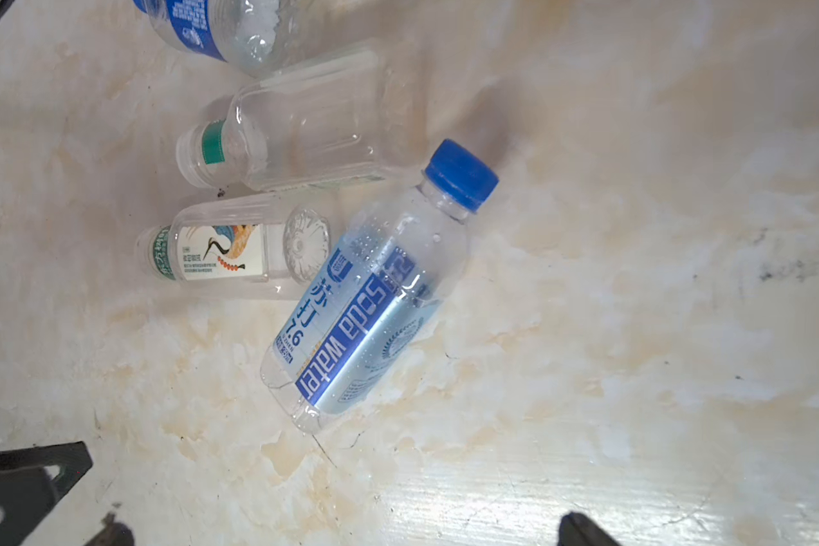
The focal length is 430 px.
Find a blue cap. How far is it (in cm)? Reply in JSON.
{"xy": [462, 176], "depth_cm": 18.5}
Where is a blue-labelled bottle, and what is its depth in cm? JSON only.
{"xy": [219, 8], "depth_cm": 24.6}
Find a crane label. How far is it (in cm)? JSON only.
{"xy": [226, 252], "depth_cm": 25.5}
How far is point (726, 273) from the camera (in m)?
0.18
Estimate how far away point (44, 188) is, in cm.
48.7
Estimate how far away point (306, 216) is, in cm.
25.1
